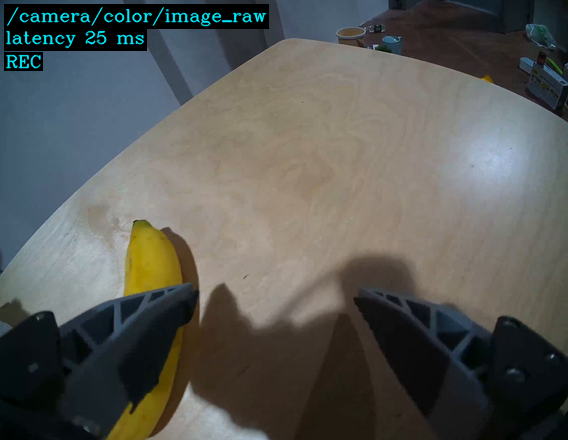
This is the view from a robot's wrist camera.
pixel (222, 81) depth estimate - 295 mm
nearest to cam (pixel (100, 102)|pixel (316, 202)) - Pixel (316, 202)
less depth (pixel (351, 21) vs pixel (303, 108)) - Pixel (303, 108)
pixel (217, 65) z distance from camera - 1373 mm
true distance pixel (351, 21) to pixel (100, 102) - 1931 mm
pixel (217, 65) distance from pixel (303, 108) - 1469 mm
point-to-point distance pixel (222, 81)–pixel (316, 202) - 231 mm
